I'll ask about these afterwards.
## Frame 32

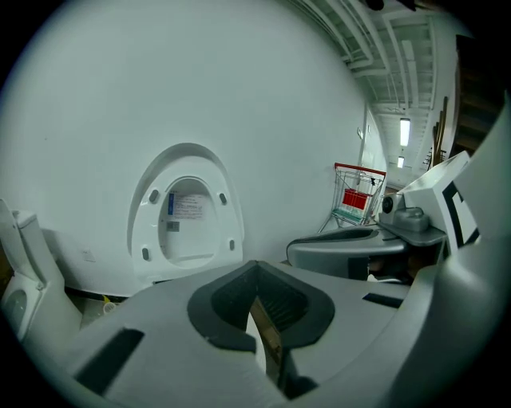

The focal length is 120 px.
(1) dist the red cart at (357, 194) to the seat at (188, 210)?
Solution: Straight line: 133.7 cm.
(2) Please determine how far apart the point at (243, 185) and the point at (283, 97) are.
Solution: About 57.2 cm apart.
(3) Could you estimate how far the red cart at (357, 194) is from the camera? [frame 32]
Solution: Somewhere near 95.8 cm.
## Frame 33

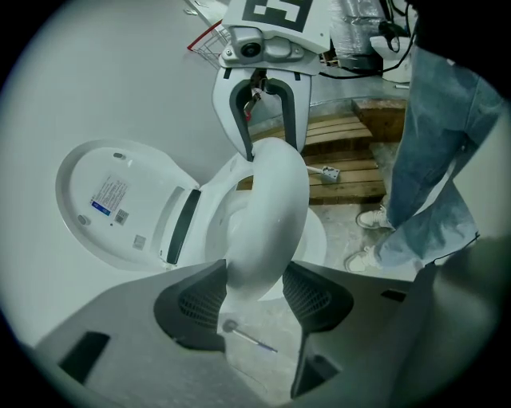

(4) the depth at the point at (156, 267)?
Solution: That's 33.6 cm.
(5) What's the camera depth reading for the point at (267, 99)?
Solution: It's 119.3 cm away.
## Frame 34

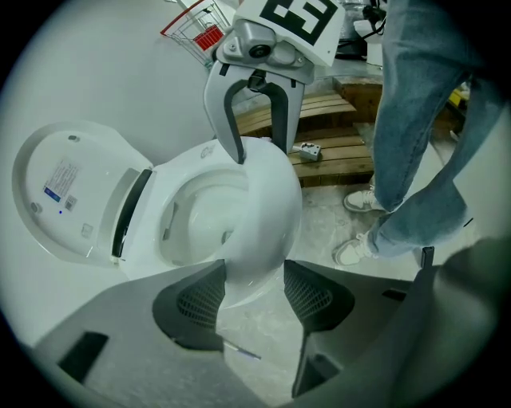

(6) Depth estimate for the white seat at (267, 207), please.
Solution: It's 11.2 cm away.
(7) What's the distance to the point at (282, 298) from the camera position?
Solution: Depth: 44.7 cm.
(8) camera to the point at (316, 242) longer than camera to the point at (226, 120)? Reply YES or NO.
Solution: YES
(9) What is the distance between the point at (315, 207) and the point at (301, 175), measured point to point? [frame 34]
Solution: roughly 17.1 cm
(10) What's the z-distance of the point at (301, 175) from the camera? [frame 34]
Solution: It's roughly 56.8 cm from the lens.
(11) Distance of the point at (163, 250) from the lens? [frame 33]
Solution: I'd say 37.3 cm.
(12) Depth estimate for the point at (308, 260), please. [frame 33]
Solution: It's 26.3 cm away.
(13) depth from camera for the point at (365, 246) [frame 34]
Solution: Around 36.4 cm.
